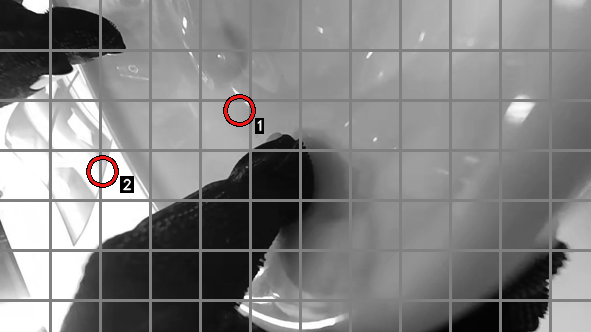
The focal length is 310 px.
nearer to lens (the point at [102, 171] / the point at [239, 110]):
point at [239, 110]
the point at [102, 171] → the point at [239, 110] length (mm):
616
